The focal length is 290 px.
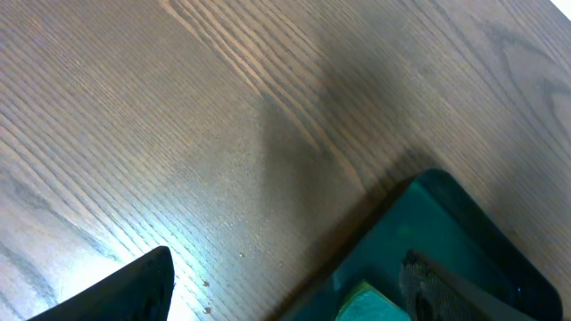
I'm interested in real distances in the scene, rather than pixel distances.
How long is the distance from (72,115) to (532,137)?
466mm

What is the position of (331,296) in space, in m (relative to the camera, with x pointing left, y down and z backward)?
(-0.039, 0.122, -0.259)

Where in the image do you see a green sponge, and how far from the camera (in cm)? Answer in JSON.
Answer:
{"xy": [370, 306], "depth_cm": 23.6}

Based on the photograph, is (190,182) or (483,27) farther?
(483,27)

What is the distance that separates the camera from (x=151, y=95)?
258 millimetres

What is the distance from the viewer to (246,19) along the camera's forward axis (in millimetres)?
283

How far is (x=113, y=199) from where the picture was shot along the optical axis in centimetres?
24.2

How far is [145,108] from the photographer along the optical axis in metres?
0.256

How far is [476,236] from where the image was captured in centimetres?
28.1

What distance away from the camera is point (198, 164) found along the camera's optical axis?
25.7 centimetres

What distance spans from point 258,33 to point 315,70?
0.067m

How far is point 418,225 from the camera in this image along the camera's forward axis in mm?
282

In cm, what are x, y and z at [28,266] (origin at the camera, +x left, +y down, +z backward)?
(20.3, 8.3, -22.5)

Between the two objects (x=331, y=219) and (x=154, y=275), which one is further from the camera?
(x=331, y=219)

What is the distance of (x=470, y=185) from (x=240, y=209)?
239 mm

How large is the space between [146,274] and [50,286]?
0.221 metres

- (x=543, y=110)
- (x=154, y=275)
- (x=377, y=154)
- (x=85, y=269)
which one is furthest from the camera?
(x=543, y=110)

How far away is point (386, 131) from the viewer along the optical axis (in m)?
0.293

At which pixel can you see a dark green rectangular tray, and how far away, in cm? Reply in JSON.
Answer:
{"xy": [446, 222], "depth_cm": 28.8}
